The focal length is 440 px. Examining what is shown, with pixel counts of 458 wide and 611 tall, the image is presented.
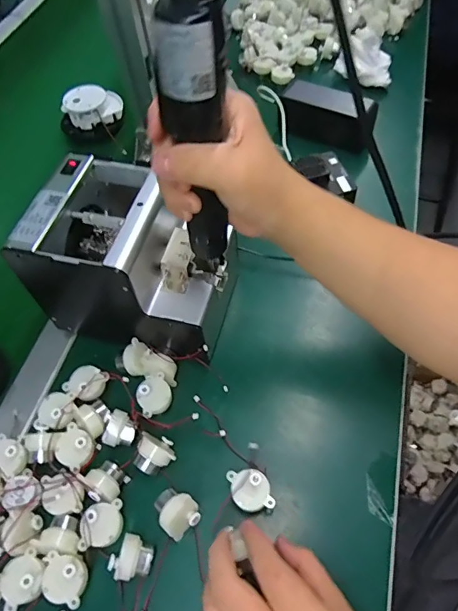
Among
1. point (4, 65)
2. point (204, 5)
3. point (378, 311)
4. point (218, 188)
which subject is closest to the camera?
point (204, 5)

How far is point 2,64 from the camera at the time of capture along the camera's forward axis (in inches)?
35.06

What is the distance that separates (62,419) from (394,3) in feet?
2.798

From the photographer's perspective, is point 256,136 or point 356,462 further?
point 356,462

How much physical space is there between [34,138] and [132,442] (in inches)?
31.41

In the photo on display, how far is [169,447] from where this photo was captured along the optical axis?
40.9cm

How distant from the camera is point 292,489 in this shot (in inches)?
15.53

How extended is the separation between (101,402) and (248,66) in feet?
1.901

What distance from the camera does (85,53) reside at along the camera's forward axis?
0.941 m

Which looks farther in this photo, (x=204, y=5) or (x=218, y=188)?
(x=218, y=188)

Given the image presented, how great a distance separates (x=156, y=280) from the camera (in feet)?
1.395

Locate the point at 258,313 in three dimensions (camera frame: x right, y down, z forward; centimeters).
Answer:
(3.3, 0.9, 49.2)

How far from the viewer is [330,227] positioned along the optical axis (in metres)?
0.337

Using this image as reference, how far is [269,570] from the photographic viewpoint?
30.1 cm

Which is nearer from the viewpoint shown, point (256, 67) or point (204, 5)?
point (204, 5)

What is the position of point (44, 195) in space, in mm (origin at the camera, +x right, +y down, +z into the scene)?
(-165, -99, 397)

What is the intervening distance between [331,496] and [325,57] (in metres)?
0.671

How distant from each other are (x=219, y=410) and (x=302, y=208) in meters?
0.213

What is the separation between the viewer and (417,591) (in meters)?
0.450

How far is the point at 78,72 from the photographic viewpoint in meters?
0.952

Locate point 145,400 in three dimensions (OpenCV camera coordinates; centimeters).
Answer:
(-7.9, 9.0, 42.2)

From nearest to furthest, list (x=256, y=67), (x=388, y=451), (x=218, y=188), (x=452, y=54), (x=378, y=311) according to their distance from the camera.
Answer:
(x=218, y=188), (x=378, y=311), (x=388, y=451), (x=256, y=67), (x=452, y=54)

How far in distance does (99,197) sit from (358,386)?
32.2 cm
